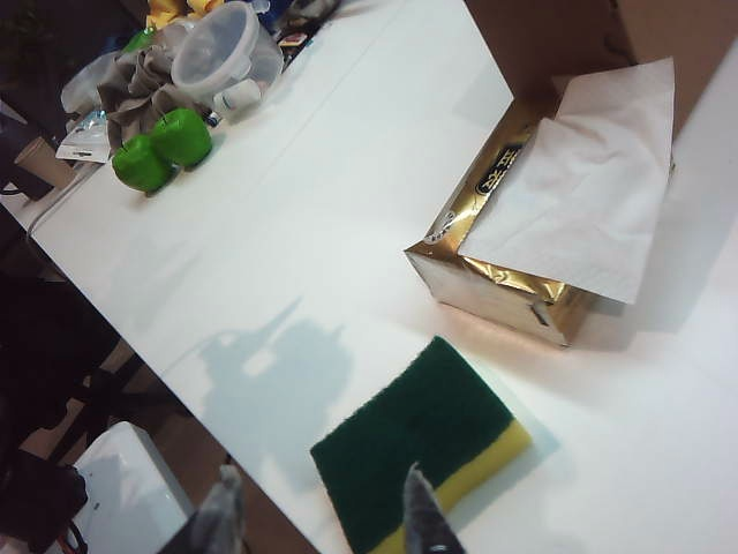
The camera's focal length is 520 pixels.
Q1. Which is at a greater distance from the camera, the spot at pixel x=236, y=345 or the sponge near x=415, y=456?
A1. spot at pixel x=236, y=345

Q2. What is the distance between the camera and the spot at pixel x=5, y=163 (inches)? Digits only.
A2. 44.6

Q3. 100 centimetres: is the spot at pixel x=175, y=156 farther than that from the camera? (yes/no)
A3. no

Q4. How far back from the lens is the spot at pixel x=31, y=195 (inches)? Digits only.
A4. 46.9

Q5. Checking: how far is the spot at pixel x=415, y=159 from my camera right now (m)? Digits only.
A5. 0.469

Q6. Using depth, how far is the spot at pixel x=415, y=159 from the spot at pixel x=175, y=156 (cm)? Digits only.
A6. 44.2

